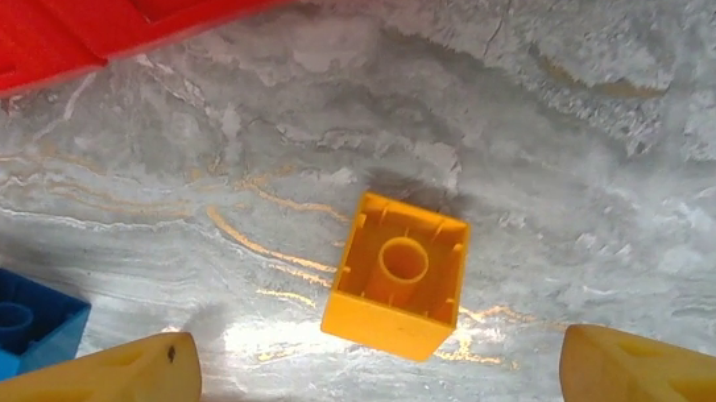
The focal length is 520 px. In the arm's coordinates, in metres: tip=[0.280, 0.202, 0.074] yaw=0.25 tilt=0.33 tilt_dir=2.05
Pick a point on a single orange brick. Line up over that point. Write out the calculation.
Single orange brick: pixel (396, 276)
Going straight down, the gripper lands at: (391, 282)
Gap right in the image: about 0.001 m
Gap up in the image: about 0.000 m
Image right, in the arm's axes = (cos(yaw), sin(yaw)) = (cos(0.25), sin(0.25)) = (0.969, 0.247)
Image up, in the arm's axes = (-sin(yaw), cos(yaw)) = (-0.247, 0.969)
Move = gap right * image right + gap up * image up = 0.001 * (0.969, 0.247) + 0.000 * (-0.247, 0.969) = (0.001, 0.000) m
Target = tip + move = (0.280, 0.202) + (0.001, 0.000) = (0.281, 0.202) m
Length of the move = sqrt(0.001^2 + 0.000^2) = 0.001 m
Lined up before the move (within 0.02 m)? 0.001 < 0.02, so yes
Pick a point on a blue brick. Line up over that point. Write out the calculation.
Blue brick: pixel (4, 324)
Going straight down, the gripper lands at: (391, 282)
Gap right in the image: about -0.114 m
Gap up in the image: about -0.017 m
Image right, in the arm's axes = (cos(yaw), sin(yaw)) = (cos(0.25), sin(0.25)) = (0.969, 0.247)
Image up, in the arm's axes = (-sin(yaw), cos(yaw)) = (-0.247, 0.969)
Move = gap right * image right + gap up * image up = -0.114 * (0.969, 0.247) + (-0.017) * (-0.247, 0.969) = (-0.106, -0.045) m
Target = tip + move = (0.280, 0.202) + (-0.106, -0.045) = (0.174, 0.157) m
Length of the move = sqrt((-0.106)^2 + (-0.045)^2) = 0.115 m
Lined up before the move (within 0.02 m)? 0.115 >= 0.02, so no
